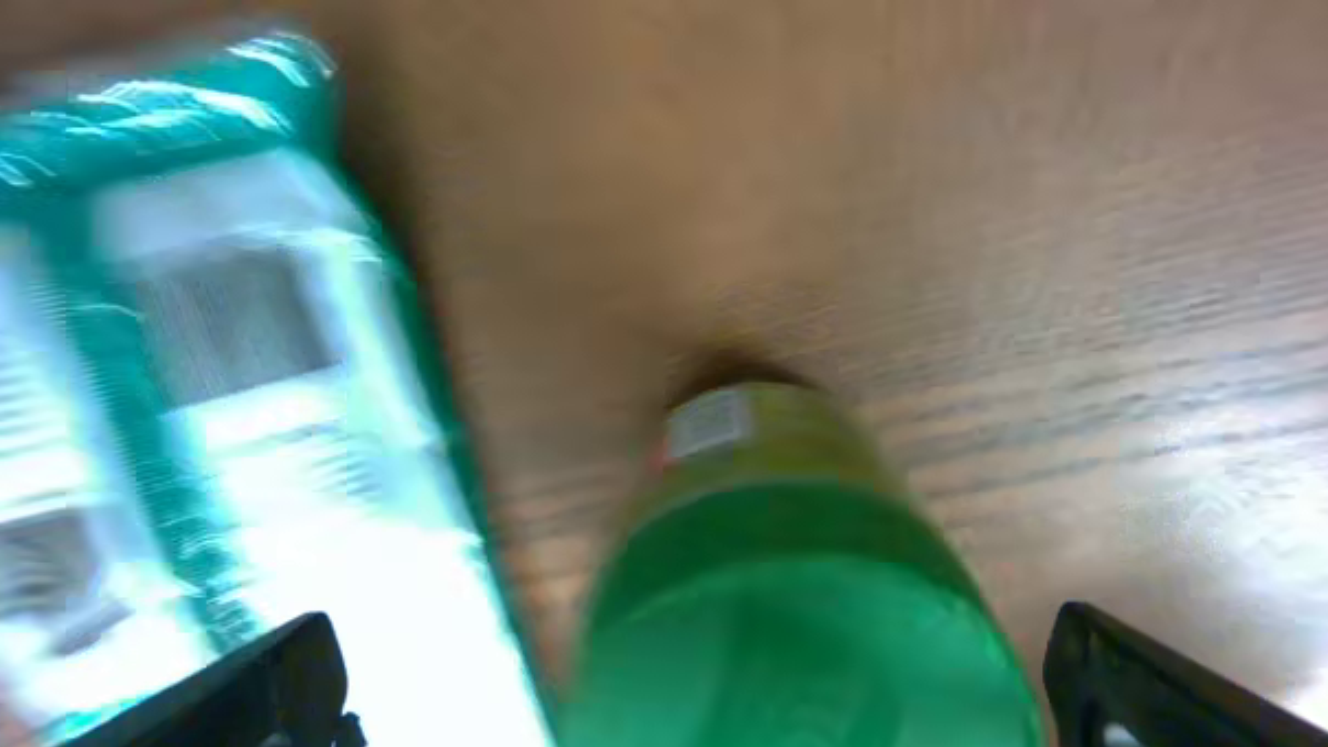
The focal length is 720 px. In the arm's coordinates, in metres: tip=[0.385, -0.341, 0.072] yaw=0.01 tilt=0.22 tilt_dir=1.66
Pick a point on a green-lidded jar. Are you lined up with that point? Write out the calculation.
Green-lidded jar: pixel (797, 616)
Where the gripper would land: (691, 649)
Gap right in the picture ≈ 0.013 m
Gap up in the picture ≈ 0.007 m
Picture right, in the arm's axes = (cos(yaw), sin(yaw)) = (cos(0.01), sin(0.01)) = (1.000, 0.010)
Picture up, in the arm's axes = (-sin(yaw), cos(yaw)) = (-0.010, 1.000)
Move = gap right · picture right + gap up · picture up = 0.013 · (1.000, 0.010) + 0.007 · (-0.010, 1.000) = (0.013, 0.007) m
Goal = tip + move = (0.385, -0.341) + (0.013, 0.007) = (0.398, -0.334) m
Length of the move = √(0.013² + 0.007²) = 0.015 m
Lined up (within 0.02 m)? 0.015 < 0.02, so yes
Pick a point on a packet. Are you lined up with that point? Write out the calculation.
Packet: pixel (196, 396)
Where the gripper would land: (691, 649)
Gap right in the picture ≈ -0.111 m
Gap up in the picture ≈ 0.018 m
Picture right, in the arm's axes = (cos(yaw), sin(yaw)) = (cos(0.01), sin(0.01)) = (1.000, 0.010)
Picture up, in the arm's axes = (-sin(yaw), cos(yaw)) = (-0.010, 1.000)
Move = gap right · picture right + gap up · picture up = -0.111 · (1.000, 0.010) + 0.018 · (-0.010, 1.000) = (-0.111, 0.017) m
Goal = tip + move = (0.385, -0.341) + (-0.111, 0.017) = (0.274, -0.324) m
Length of the move = √((-0.111)² + 0.017²) = 0.112 m
Lined up (within 0.02 m)? 0.112 ≥ 0.02, so no
